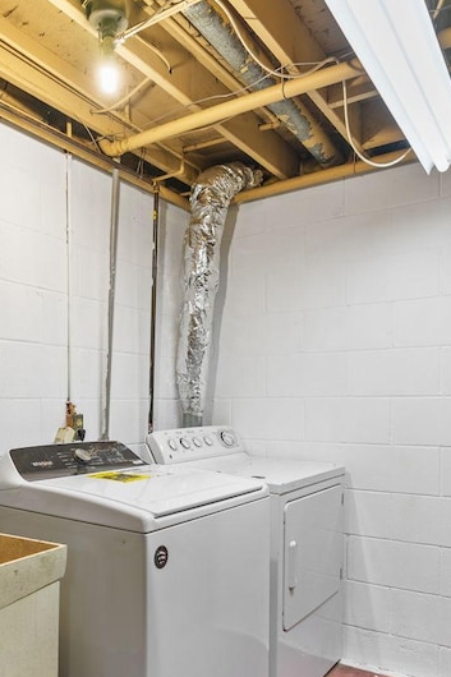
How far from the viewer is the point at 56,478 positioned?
6.02 ft

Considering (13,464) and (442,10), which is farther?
(442,10)

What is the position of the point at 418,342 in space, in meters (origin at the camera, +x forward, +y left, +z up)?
(2.75, -0.90, -0.05)

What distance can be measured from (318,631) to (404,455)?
93cm

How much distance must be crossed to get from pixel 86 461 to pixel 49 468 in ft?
0.64

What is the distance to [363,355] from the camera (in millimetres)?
2880

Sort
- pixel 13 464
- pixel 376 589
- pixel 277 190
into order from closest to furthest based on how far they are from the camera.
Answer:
pixel 13 464 < pixel 376 589 < pixel 277 190

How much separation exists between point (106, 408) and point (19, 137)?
1216 mm

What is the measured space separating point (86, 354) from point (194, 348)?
0.69m

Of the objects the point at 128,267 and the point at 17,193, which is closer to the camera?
the point at 17,193

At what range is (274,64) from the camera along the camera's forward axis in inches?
89.3

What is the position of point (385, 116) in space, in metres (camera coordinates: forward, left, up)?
(2.87, -0.73, 1.01)

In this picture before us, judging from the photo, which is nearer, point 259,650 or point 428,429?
point 259,650

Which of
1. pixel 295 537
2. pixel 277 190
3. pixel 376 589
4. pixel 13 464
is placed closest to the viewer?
pixel 13 464

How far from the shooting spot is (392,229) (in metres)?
2.89

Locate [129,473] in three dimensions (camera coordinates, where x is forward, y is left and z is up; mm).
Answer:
(2008, 363, -514)

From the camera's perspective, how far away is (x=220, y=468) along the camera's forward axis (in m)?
2.58

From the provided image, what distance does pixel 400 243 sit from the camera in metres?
2.86

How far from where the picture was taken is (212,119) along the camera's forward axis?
7.96 feet

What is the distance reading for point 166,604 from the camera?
1444 millimetres

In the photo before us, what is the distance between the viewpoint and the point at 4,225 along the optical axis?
2.21 m

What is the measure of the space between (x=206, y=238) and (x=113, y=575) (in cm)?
204

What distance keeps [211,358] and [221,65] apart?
1.54 metres
